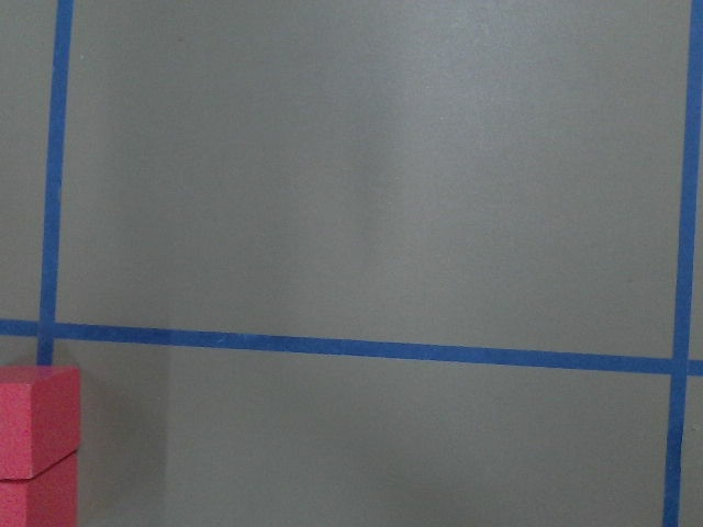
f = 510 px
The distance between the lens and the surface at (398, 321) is 32 cm.
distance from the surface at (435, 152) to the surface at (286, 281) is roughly 12 cm
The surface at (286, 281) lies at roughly 32 cm from the camera.
